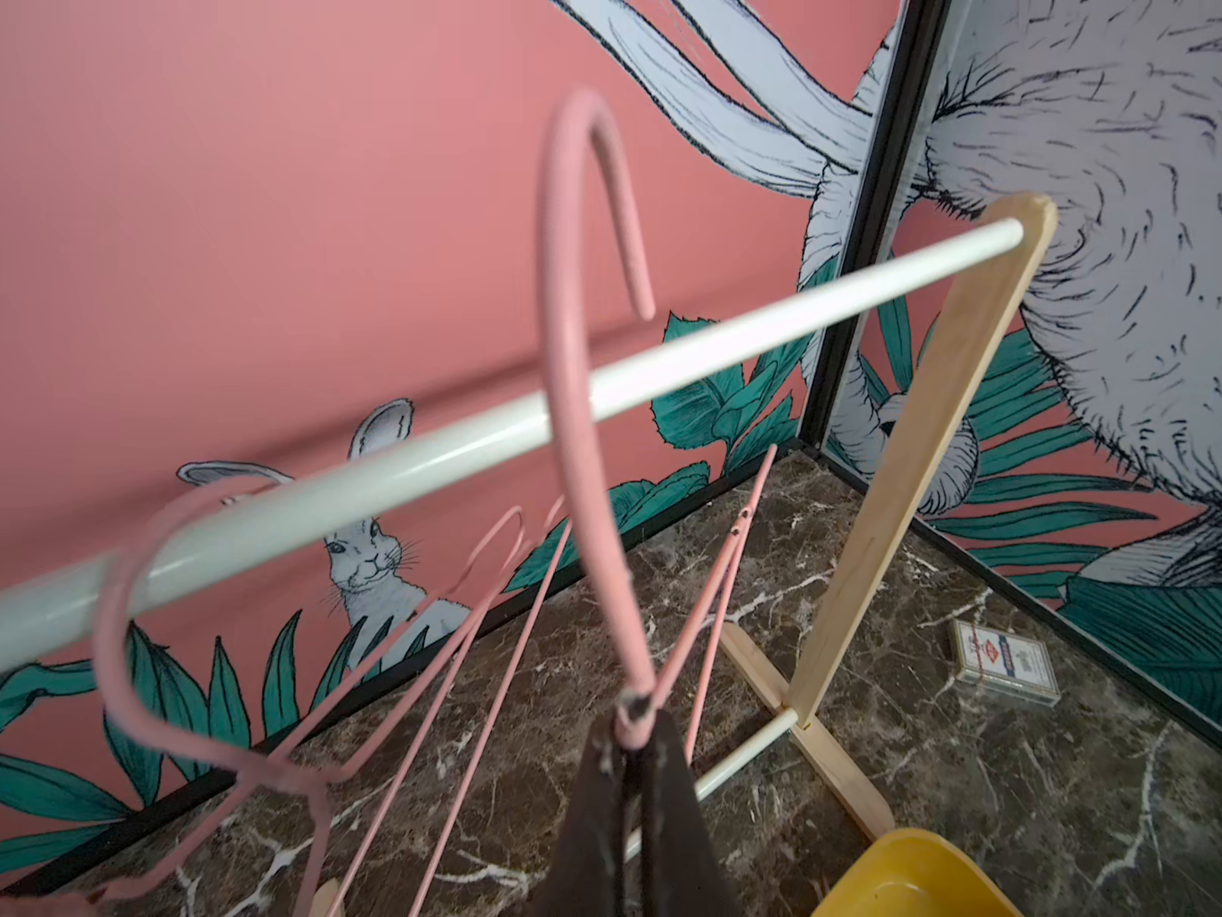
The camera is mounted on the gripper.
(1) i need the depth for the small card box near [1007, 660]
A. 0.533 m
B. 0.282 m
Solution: A. 0.533 m
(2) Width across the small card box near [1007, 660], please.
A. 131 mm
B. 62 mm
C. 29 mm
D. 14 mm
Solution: B. 62 mm
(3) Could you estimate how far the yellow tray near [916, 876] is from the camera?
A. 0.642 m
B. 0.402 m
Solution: B. 0.402 m
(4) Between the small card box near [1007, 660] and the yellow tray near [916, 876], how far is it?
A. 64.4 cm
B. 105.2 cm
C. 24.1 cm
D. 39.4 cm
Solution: C. 24.1 cm
